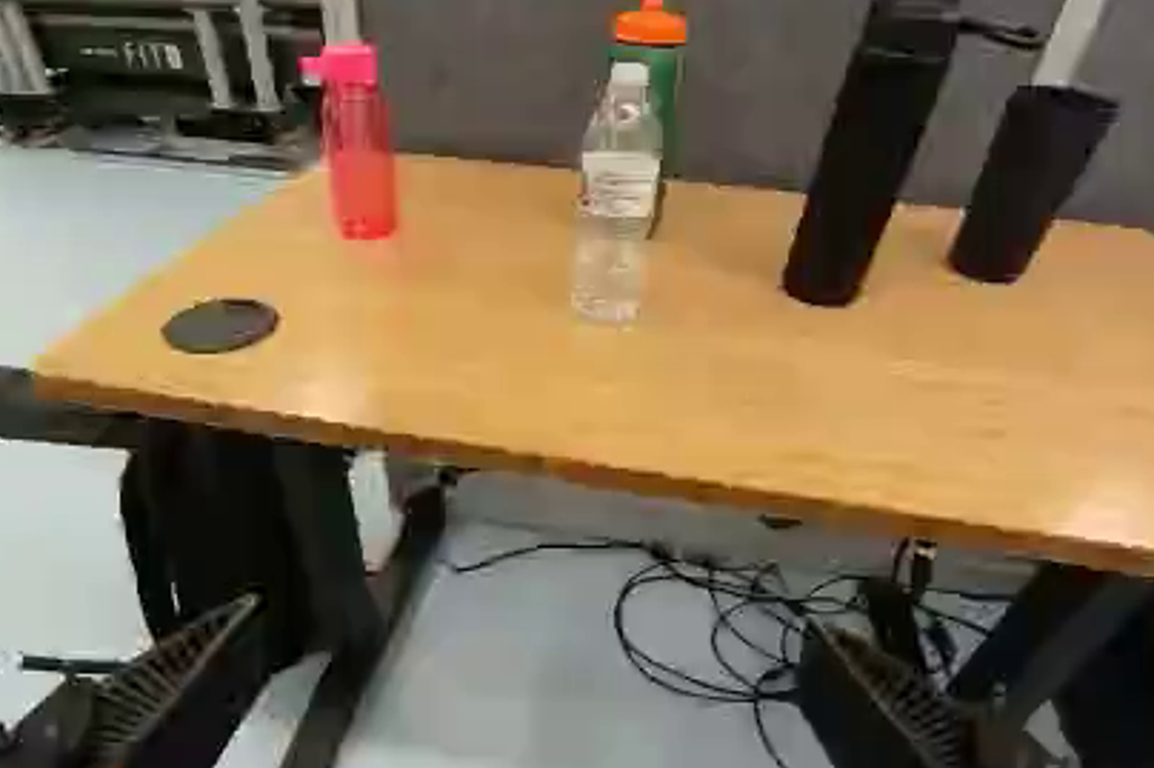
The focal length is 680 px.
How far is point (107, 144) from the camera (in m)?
3.143
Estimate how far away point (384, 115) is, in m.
0.680
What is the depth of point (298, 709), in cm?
108.0
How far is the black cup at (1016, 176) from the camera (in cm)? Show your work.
Real size ≈ 7.8 cm
Edge pixels: (986, 161), (1062, 199)
Size in the image = √((1062 - 986)² + (199 - 161)²) = 85 px
Distance from the camera = focal length · real size / size in the image = 680 · 7.8 / 85 = 62.4 cm
